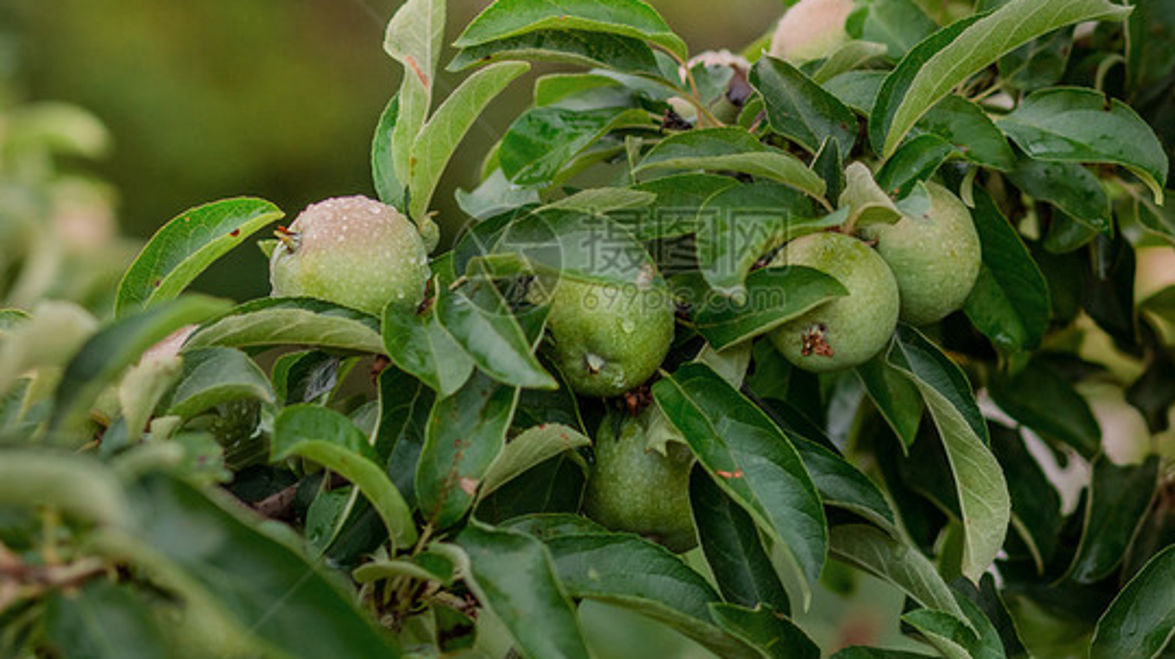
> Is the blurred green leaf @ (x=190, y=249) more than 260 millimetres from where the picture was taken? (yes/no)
yes
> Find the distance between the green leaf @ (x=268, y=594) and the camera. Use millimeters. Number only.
421
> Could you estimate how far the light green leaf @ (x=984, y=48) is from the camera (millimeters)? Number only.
530
